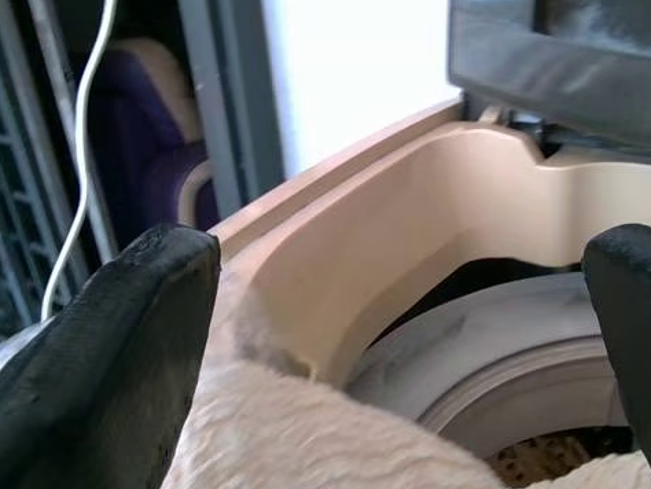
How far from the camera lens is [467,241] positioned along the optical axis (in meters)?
0.369

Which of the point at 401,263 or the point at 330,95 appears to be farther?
the point at 330,95

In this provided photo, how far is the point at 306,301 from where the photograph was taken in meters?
0.260

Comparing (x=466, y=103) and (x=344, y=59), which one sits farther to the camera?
(x=344, y=59)

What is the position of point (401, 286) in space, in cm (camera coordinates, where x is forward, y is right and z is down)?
(32.5, 4.5, 2.4)

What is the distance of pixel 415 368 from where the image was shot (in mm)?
346

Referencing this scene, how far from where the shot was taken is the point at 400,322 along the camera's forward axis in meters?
0.352

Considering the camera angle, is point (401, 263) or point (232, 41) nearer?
point (401, 263)

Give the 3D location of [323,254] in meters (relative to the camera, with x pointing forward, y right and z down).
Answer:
(0.272, -0.001, 0.005)

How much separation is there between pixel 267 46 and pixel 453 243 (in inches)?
15.87

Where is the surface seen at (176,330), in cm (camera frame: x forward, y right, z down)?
(8.0, -2.1, 1.2)

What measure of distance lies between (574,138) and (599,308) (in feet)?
0.934

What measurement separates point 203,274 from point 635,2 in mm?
308

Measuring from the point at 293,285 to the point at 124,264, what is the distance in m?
0.173

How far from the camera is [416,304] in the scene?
35.9cm

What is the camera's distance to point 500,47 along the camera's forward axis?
1.115ft

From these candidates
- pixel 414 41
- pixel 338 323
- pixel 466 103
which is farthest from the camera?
pixel 414 41

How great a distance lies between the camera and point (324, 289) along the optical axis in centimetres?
27.2

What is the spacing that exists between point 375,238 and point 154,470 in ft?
0.778

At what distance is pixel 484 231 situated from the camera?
0.376 m

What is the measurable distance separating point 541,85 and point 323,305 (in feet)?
0.651

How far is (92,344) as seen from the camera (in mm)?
64

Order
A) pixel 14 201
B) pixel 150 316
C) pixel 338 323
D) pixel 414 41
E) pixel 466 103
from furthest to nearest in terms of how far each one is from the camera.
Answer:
1. pixel 14 201
2. pixel 414 41
3. pixel 466 103
4. pixel 338 323
5. pixel 150 316
